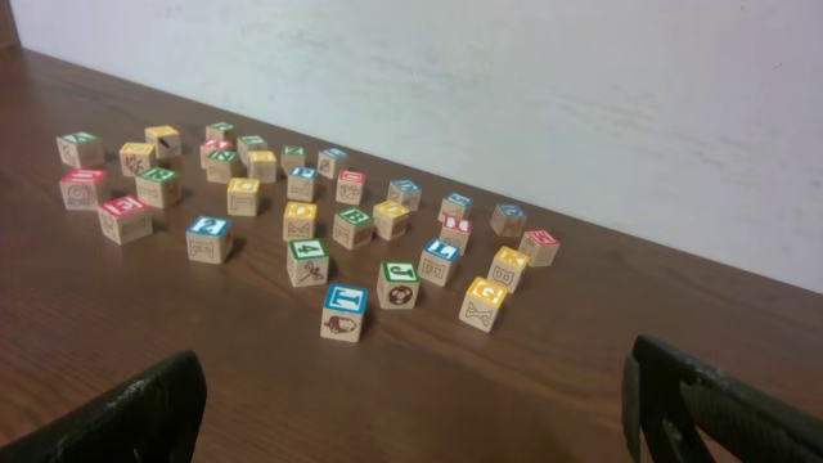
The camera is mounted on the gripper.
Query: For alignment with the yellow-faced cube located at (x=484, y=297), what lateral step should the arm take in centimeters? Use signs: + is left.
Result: -6
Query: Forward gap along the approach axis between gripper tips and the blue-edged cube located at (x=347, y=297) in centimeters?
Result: 20
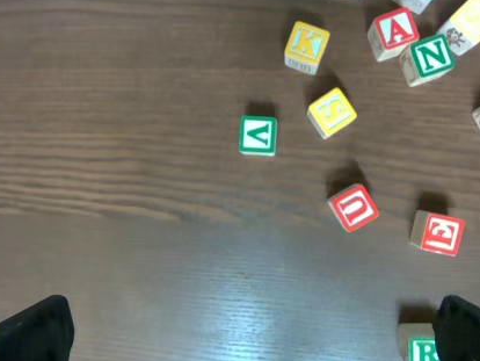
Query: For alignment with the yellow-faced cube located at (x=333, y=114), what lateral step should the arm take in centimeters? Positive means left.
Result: -7
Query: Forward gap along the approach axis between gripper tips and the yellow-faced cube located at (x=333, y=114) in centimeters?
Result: 24
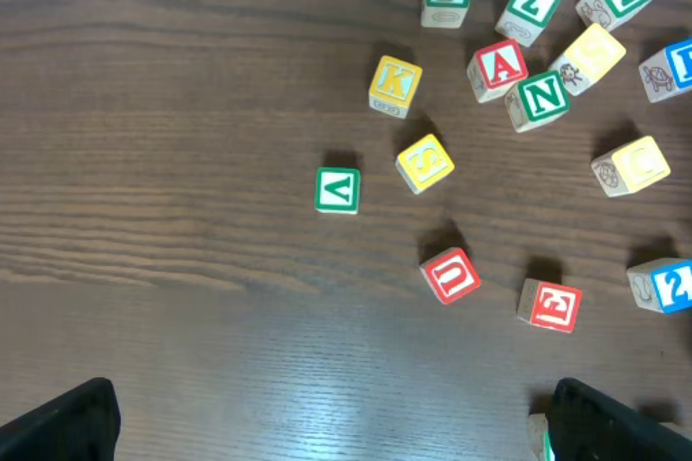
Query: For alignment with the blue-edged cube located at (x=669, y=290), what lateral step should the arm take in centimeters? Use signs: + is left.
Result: -23
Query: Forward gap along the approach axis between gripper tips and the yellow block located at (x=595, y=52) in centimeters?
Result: 26
